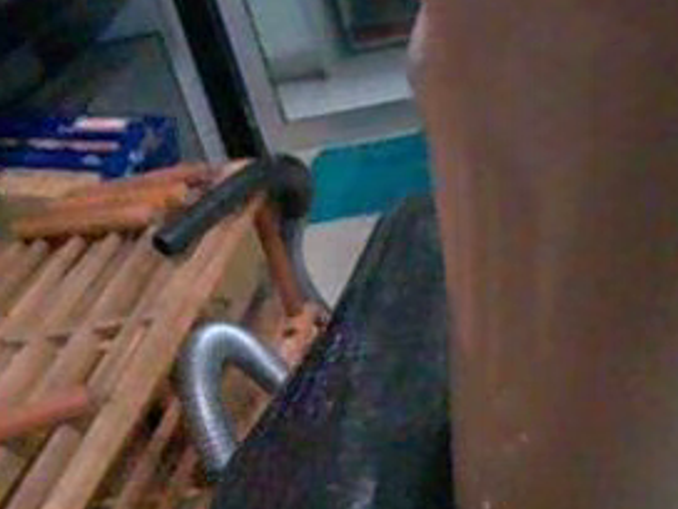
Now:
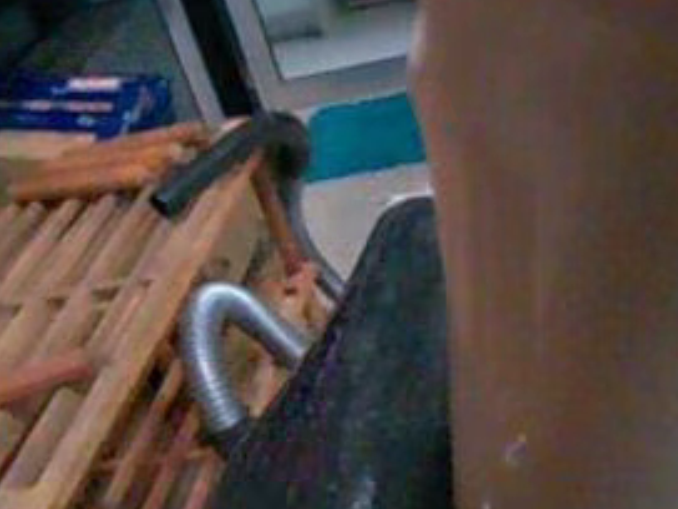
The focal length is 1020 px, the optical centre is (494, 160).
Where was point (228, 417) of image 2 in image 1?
[224, 455]
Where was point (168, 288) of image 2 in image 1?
[169, 327]
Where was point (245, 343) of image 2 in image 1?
[244, 383]
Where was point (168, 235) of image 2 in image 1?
[170, 275]
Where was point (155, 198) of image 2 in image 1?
[158, 238]
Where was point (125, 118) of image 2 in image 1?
[130, 158]
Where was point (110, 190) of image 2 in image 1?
[114, 230]
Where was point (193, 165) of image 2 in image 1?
[196, 206]
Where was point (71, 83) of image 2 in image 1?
[77, 123]
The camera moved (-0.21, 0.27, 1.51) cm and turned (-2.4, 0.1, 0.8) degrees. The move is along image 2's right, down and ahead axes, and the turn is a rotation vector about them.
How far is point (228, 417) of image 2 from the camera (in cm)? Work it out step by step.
Same point in image 1: (224, 455)
Lens distortion: small
Corrected for the turn = (224, 455) rotated by (2.4, -0.1, -0.8) degrees = (229, 413)
Shift in y = 413 − 417 = -4 px, too small to triangulate
Depth ≈ 78.5 cm
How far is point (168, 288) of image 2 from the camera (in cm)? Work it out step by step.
Same point in image 1: (169, 327)
Lens distortion: small
Corrected for the turn = (169, 327) rotated by (2.4, -0.1, -0.8) degrees = (171, 288)
Shift in x = 171 − 168 = 3 px, too small to triangulate
Depth ≈ 81.5 cm
